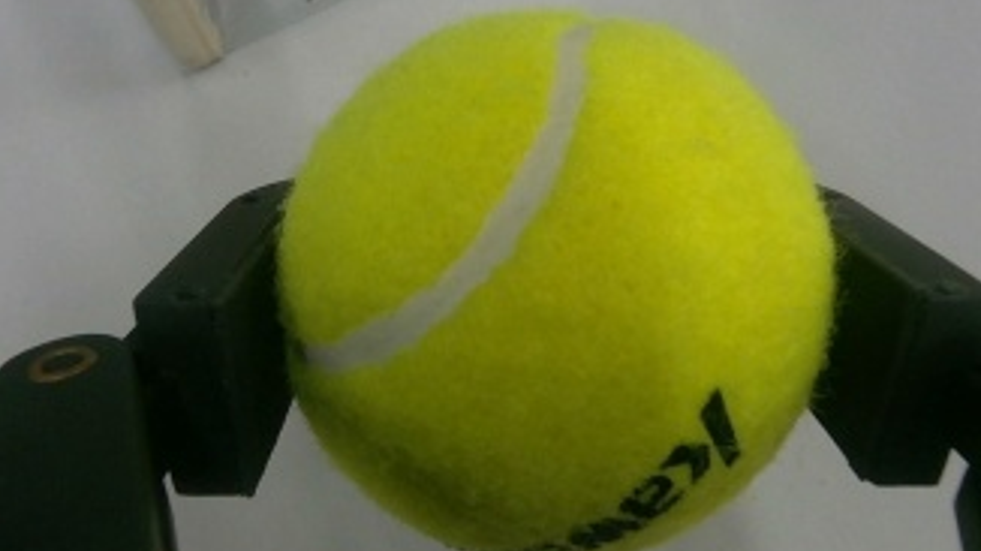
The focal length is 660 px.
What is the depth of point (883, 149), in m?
0.146
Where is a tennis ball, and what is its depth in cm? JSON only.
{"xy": [555, 242], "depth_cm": 6.4}
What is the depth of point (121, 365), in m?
0.070
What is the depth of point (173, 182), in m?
0.158
